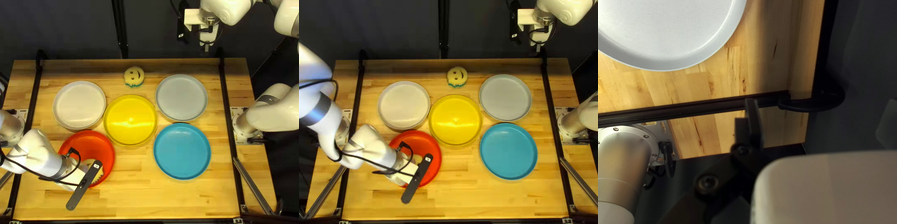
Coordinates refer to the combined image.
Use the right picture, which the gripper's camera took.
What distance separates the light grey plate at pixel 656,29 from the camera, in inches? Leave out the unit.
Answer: 12.3
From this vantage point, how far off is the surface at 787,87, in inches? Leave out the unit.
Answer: 16.4
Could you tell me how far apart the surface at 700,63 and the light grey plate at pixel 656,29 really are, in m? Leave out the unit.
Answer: 0.084
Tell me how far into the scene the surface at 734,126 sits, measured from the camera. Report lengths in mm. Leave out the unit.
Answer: 452
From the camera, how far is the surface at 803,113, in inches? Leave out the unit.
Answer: 18.1
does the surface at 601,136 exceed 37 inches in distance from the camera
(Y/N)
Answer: N.
